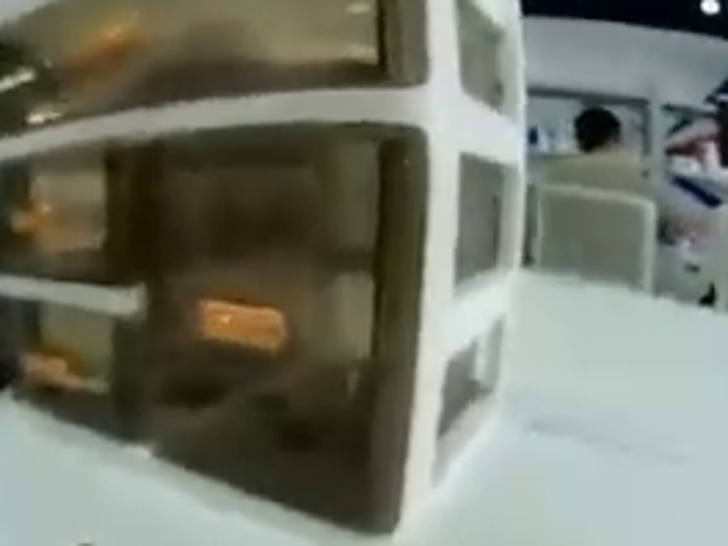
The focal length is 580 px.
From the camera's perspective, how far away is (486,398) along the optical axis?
1.011 ft

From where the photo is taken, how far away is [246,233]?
0.616ft

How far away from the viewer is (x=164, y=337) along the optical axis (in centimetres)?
21.1

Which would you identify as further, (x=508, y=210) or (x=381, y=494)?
(x=508, y=210)

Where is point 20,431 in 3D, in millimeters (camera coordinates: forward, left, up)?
(251, 172, -77)

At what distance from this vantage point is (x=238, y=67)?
0.591 ft

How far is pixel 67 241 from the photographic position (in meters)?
0.228

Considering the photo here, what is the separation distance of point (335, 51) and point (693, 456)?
27.6cm

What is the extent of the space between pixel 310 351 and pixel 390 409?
0.103 feet

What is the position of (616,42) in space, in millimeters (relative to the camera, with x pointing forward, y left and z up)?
(4273, -2160, 1946)

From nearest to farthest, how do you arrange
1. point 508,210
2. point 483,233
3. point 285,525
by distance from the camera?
point 285,525 → point 483,233 → point 508,210

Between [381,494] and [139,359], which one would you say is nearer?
[381,494]

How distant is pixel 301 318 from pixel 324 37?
0.088 m

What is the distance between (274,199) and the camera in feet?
0.595

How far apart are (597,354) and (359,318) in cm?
36.1

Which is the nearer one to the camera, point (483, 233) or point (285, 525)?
point (285, 525)

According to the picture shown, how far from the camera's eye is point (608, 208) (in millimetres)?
1814

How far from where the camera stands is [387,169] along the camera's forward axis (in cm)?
16.5

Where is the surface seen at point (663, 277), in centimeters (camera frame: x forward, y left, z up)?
(198.6, -112.4, 3.9)

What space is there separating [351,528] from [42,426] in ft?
0.583

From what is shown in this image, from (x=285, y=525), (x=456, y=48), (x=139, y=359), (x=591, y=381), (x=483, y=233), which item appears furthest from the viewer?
(x=591, y=381)

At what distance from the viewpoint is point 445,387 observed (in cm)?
21.2

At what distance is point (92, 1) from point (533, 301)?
1.896 ft
